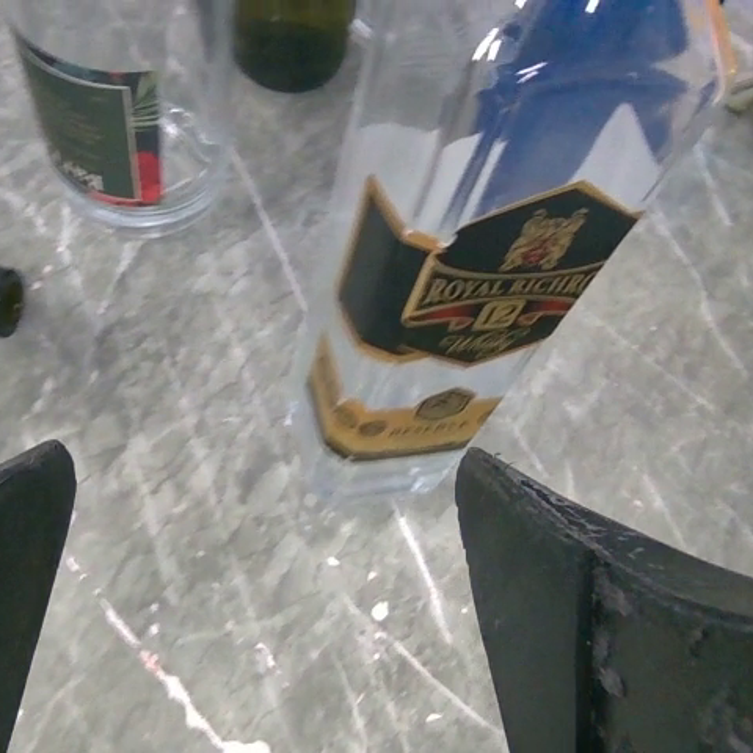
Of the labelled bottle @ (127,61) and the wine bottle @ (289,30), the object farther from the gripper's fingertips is the wine bottle.
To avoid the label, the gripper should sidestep right.
